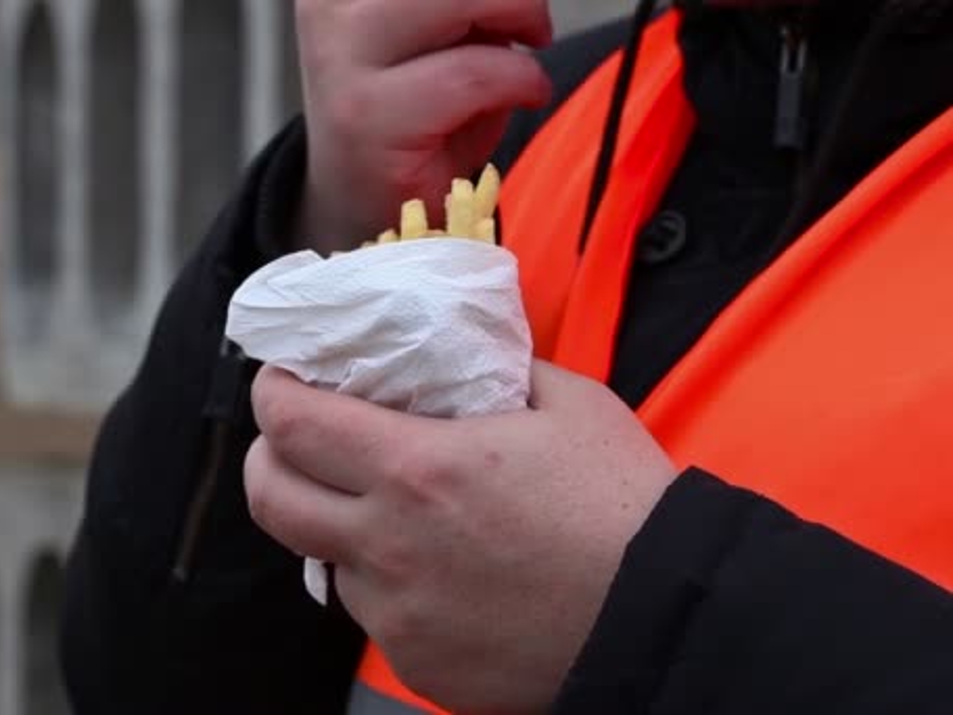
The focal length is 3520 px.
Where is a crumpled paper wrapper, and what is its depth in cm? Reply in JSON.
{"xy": [393, 331], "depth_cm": 90.8}
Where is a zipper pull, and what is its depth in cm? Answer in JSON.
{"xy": [793, 90], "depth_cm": 98.5}
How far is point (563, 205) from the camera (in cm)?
103.9
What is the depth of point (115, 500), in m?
1.107
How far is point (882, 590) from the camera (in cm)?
87.4
